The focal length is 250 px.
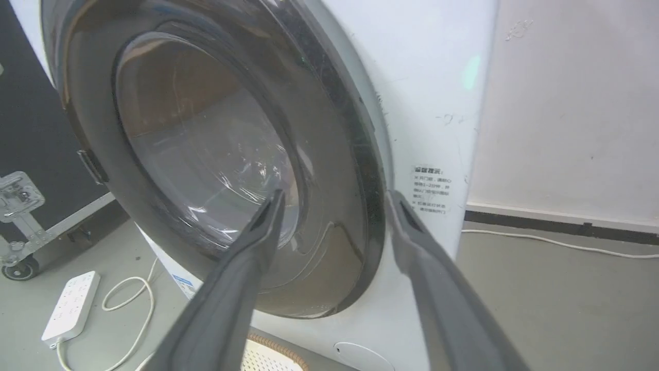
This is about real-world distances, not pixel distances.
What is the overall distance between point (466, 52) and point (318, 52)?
0.09 meters

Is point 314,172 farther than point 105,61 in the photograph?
No

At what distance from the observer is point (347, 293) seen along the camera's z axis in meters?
0.26

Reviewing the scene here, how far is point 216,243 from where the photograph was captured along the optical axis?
410 mm

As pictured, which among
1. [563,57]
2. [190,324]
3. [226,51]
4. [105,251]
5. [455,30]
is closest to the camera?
[190,324]

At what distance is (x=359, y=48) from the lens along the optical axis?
0.18 meters

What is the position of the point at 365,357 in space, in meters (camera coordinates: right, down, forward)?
(0.067, 0.309, 0.442)

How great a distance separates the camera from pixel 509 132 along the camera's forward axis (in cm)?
64.6

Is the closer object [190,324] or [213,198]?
[190,324]

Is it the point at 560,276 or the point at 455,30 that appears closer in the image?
the point at 455,30

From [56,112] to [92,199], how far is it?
1.088 feet

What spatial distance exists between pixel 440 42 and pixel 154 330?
2.835ft

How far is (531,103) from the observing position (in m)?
0.59

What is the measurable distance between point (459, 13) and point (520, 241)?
2.652 ft

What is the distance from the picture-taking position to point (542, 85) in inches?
22.31

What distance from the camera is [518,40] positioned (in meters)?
0.54

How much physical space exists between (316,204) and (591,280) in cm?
79.7

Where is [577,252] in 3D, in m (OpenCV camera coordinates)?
(0.690, 0.189, 0.663)

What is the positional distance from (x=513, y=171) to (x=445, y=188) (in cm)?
63.9

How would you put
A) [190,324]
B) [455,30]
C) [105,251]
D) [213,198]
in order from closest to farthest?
1. [190,324]
2. [455,30]
3. [213,198]
4. [105,251]

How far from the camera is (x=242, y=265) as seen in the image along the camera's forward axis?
0.07 meters

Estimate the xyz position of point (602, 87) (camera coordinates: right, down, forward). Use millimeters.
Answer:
(611, -216, 522)

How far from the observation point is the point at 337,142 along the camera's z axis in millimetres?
172
